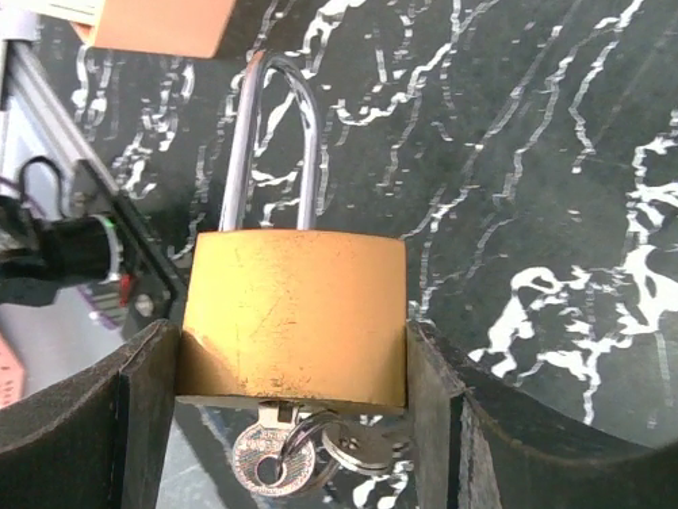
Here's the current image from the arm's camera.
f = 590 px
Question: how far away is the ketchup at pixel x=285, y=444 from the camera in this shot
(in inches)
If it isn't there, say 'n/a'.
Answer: n/a

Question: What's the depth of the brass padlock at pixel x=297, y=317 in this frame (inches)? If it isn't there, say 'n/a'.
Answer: About 5.7 inches

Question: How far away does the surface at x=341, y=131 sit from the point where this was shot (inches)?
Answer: About 13.4 inches

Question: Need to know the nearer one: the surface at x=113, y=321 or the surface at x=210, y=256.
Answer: The surface at x=210, y=256

